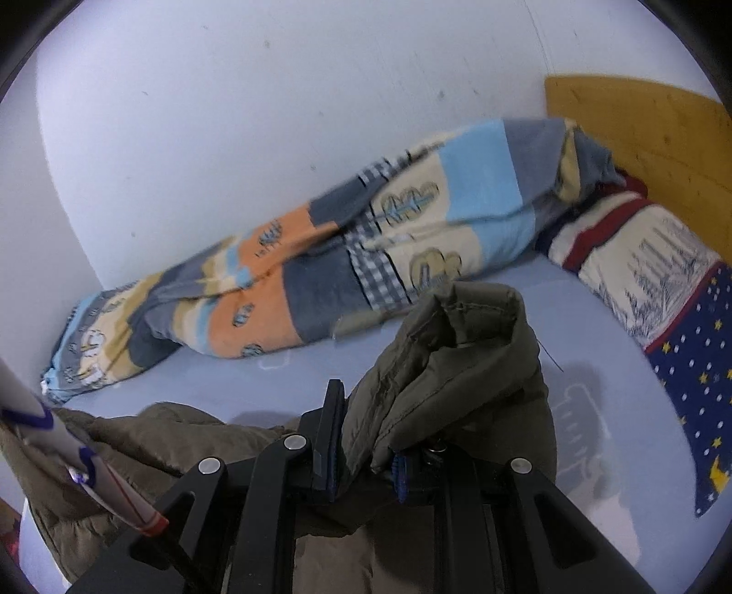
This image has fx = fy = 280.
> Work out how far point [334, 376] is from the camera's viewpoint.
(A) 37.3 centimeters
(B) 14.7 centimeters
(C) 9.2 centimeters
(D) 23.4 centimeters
A
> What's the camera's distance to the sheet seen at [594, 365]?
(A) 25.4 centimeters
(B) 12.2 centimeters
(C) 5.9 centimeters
A
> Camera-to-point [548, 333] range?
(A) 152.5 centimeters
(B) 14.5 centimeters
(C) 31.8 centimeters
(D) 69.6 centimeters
C
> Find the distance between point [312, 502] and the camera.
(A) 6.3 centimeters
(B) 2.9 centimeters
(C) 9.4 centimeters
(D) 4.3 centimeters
A
